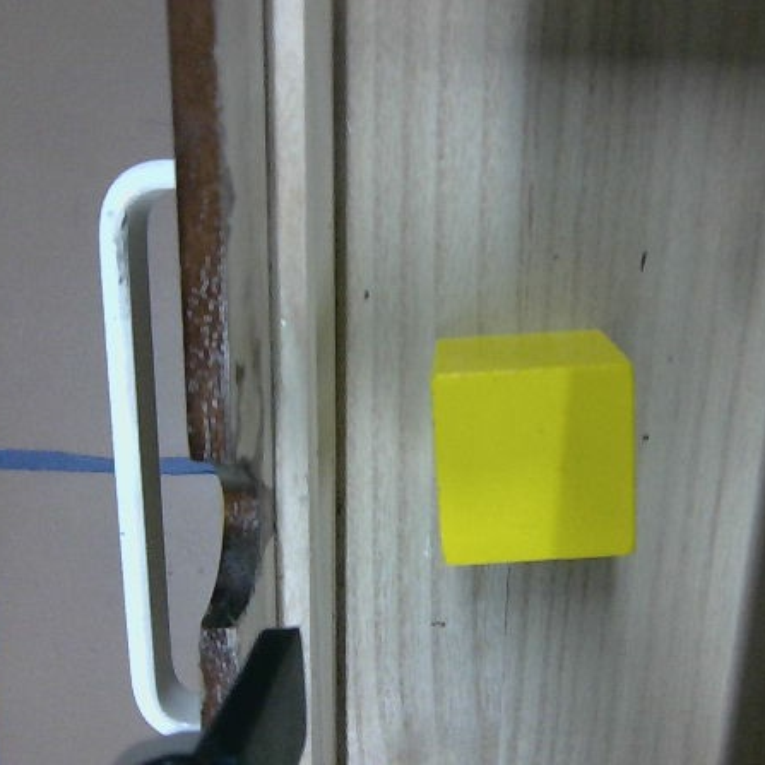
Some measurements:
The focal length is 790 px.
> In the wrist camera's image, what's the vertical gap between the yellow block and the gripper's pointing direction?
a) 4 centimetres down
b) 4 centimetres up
b
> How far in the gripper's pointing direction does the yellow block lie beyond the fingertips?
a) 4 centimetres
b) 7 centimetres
a
